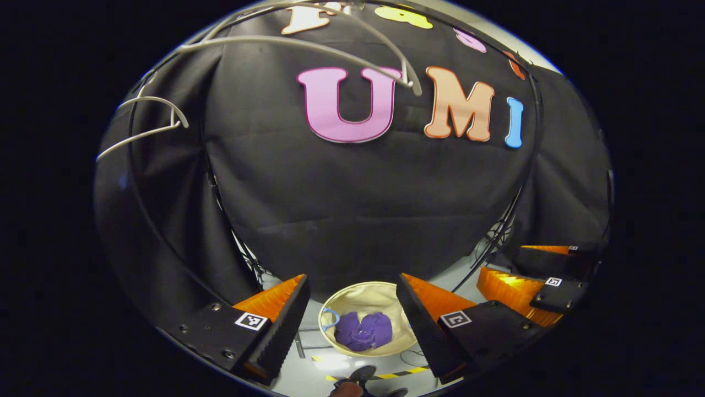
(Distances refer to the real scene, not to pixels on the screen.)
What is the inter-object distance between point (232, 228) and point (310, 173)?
42.7 centimetres

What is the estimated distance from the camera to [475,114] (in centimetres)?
42.8

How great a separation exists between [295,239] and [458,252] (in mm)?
828

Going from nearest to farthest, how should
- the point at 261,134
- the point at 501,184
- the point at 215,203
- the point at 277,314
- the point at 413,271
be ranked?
the point at 277,314 → the point at 261,134 → the point at 215,203 → the point at 501,184 → the point at 413,271

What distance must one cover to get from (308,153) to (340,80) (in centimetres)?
26.3

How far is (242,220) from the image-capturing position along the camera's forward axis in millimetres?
566

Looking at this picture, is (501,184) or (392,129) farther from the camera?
(501,184)

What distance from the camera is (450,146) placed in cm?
50.9

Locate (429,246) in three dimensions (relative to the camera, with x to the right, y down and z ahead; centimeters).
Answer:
(37.4, 24.6, 76.6)

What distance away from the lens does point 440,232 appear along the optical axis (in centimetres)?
72.2

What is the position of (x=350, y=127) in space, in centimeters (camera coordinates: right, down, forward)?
(-0.5, -24.0, 45.8)

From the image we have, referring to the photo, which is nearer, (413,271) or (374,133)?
(374,133)

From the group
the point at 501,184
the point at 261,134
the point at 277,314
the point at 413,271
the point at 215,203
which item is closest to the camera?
the point at 277,314

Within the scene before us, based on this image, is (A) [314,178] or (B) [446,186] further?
(B) [446,186]

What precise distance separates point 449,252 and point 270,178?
91.4 centimetres

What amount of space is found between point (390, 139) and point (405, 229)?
410mm

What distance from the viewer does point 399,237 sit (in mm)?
716

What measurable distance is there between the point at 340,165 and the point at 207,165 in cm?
45.6

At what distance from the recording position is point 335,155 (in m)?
0.499

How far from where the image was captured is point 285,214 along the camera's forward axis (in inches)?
23.07

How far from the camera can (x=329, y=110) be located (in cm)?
42.3

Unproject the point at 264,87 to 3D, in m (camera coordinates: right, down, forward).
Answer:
(-0.246, -0.364, 0.347)

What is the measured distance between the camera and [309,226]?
628 mm
